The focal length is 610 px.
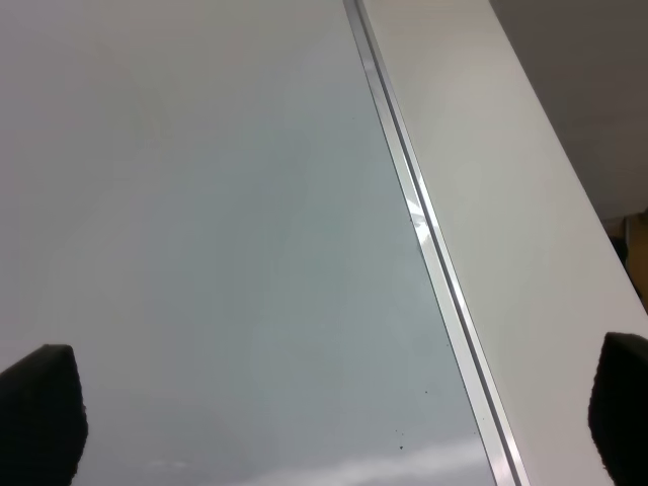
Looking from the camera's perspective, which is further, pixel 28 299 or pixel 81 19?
pixel 81 19

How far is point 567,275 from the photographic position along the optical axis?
419mm

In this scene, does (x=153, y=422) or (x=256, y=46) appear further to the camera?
(x=256, y=46)

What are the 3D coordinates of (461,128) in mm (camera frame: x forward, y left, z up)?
(499, -114, 97)

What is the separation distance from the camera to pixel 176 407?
0.36 metres

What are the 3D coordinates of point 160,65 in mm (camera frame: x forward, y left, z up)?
(539, 141, 159)

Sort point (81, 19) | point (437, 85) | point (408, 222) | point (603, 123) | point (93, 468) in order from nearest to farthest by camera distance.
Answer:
point (93, 468)
point (408, 222)
point (437, 85)
point (81, 19)
point (603, 123)

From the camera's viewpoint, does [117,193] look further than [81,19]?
No

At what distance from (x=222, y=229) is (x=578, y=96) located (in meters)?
0.77

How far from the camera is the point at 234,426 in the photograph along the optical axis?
35.6 cm

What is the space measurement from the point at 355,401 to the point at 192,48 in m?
0.36

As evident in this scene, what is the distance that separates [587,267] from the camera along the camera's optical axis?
42.3 cm

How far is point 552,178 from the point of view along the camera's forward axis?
469 mm

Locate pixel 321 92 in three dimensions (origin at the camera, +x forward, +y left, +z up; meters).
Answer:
(0.521, 0.000, 0.131)

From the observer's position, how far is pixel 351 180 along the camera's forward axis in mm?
465

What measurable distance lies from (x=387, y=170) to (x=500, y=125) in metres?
0.11

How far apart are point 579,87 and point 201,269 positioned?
0.78 m

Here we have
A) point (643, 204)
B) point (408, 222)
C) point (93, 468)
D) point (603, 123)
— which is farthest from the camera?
point (643, 204)

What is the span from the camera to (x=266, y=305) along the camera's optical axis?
0.40m

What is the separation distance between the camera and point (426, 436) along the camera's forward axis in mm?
355

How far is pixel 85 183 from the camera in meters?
0.46

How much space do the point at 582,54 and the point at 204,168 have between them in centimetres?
68.5

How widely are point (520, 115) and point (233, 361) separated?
1.022 feet
